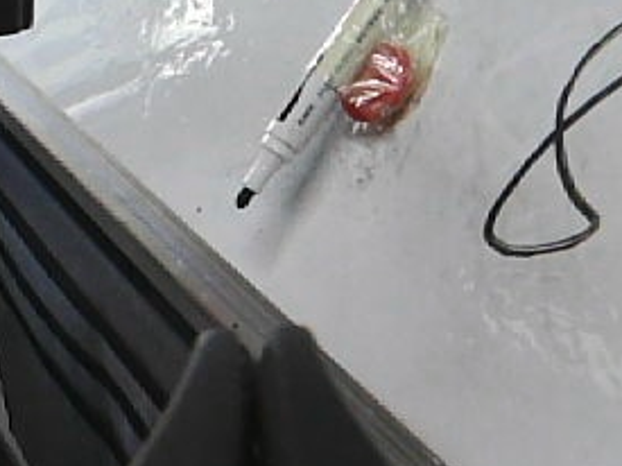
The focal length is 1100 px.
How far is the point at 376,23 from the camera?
0.376 meters

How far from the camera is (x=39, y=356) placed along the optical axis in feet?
2.015

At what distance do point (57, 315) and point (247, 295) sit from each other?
202 mm

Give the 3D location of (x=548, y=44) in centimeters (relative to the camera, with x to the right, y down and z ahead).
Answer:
(7.3, -5.8, 33.9)

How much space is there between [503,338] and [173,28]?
0.773ft

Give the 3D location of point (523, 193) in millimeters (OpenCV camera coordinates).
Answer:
(62, -12, 328)

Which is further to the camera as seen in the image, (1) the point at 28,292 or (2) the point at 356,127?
(1) the point at 28,292

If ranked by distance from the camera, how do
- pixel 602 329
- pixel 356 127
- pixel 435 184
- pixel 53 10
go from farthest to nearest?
pixel 53 10 > pixel 356 127 > pixel 435 184 > pixel 602 329

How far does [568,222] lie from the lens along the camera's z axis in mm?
315

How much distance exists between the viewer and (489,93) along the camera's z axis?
34.8 cm

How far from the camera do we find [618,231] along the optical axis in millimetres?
304

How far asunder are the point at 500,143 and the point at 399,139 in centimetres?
4.1

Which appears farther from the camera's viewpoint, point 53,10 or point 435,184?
point 53,10

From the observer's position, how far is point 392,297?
1.146ft

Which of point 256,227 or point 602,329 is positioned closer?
point 602,329

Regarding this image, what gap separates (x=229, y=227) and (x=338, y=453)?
1.080 feet

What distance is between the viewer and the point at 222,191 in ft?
1.387

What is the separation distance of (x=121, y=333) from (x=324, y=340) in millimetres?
150

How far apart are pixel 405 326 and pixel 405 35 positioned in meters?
0.103

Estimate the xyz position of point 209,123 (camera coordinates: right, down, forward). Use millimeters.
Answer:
(-41, -44, 444)

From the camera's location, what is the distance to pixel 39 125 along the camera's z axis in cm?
53.2

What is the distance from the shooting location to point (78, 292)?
0.524 meters

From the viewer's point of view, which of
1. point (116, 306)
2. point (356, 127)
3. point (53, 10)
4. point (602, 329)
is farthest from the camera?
point (53, 10)
